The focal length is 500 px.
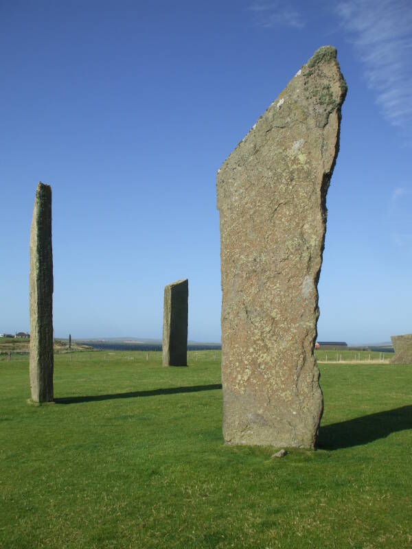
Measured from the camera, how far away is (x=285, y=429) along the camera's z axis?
8344 mm

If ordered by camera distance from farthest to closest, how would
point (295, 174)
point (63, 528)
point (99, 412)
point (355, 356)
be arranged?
point (355, 356)
point (99, 412)
point (295, 174)
point (63, 528)

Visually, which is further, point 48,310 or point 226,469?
point 48,310

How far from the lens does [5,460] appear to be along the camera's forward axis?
890 centimetres

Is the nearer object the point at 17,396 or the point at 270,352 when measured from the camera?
the point at 270,352

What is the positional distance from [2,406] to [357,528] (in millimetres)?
11682

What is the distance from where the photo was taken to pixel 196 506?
6281mm

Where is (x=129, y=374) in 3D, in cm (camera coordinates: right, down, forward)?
(-348, 455, 2297)

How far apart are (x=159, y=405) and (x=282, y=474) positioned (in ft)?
24.2

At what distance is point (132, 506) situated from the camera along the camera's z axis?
20.9 feet

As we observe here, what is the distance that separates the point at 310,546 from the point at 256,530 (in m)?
0.63

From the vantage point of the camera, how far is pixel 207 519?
589 centimetres

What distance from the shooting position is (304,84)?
8539 mm

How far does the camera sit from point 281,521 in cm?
574

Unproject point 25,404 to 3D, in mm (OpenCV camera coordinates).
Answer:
(-5286, 3801, 14742)

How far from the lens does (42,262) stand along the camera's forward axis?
14727mm

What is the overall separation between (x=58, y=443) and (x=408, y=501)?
6675mm

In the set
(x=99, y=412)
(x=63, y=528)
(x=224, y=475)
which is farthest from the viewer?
(x=99, y=412)

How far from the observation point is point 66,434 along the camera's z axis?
10875mm

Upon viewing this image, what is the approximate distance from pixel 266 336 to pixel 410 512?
351 cm

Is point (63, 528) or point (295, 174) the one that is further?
point (295, 174)

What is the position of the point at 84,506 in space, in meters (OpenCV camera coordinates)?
(-1.57, 2.99, 6.50)

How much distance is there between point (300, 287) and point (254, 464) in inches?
114
